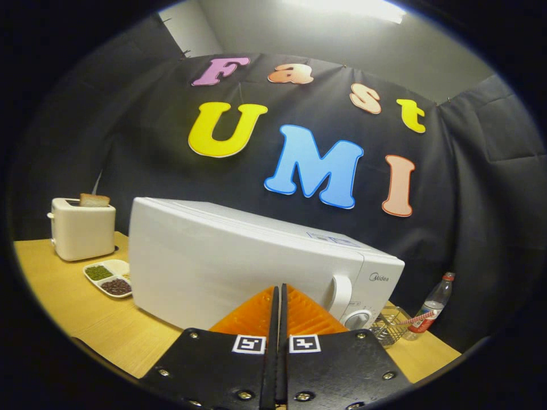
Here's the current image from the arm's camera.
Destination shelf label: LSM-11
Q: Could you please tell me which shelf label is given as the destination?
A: The destination shelf label is LSM-11.
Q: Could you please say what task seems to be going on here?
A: The gripper seems to be approaching the front of the microwave, perhaps to open its door or turn its knob.
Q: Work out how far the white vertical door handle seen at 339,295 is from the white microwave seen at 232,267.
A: approximately 112 millimeters
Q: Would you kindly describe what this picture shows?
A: A fisheye view shows a black gripper with orange fingers in front of a white microwave on a wooden table, with a toaster, a divided dish and a bottle nearby and colourful letters on a black curtain behind.
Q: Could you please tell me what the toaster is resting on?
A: The toaster is resting on a light wooden table.
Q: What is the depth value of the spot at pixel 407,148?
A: approximately 631 millimeters
